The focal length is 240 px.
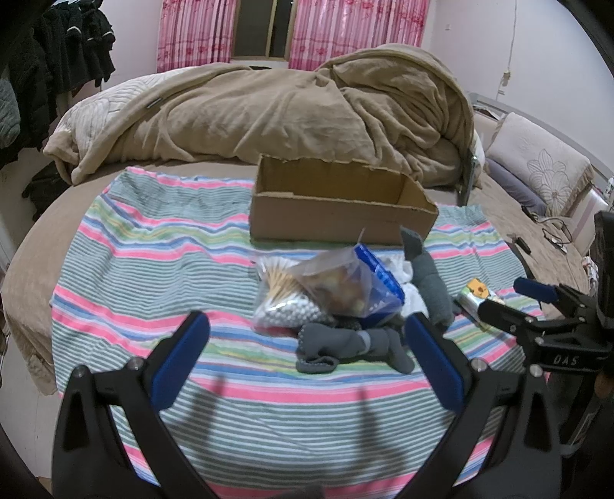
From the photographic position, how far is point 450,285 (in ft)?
0.927

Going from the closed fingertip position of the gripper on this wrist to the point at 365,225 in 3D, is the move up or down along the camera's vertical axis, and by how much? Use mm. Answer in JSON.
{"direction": "up", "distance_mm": 64}

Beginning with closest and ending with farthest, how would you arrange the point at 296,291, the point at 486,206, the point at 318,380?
1. the point at 318,380
2. the point at 296,291
3. the point at 486,206

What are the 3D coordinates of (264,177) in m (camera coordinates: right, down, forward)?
(-0.065, -0.113, 0.356)

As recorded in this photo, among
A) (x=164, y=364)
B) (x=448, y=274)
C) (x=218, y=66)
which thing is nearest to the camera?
(x=164, y=364)

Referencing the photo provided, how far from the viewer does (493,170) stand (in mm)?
996

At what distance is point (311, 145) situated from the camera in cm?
50.5

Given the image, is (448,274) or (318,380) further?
(448,274)

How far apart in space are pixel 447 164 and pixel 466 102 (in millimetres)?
211

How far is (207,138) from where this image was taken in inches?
18.36

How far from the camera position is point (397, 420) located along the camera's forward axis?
0.140 meters

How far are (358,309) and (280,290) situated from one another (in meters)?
0.071

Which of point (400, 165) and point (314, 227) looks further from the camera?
point (400, 165)

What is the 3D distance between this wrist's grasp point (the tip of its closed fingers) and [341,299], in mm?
62

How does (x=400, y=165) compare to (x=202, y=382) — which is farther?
(x=400, y=165)

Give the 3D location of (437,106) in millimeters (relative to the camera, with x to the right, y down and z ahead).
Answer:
(352, -380, 473)

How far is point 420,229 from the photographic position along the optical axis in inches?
12.01

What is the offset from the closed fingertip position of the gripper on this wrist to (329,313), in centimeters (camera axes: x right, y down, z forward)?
(2.1, 2.1, 6.7)

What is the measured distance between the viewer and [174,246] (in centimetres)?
27.1

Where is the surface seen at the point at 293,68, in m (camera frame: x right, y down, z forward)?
(-0.136, -2.058, 2.114)

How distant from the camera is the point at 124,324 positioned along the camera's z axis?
7.43 inches

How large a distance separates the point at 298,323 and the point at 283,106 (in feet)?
1.572

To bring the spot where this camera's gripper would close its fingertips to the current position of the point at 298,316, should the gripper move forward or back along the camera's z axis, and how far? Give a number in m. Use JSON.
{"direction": "forward", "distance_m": 0.066}

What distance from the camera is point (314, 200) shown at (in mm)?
258

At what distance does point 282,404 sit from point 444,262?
29.4cm

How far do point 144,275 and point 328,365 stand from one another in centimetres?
23.2

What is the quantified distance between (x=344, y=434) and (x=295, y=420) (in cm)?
3.8
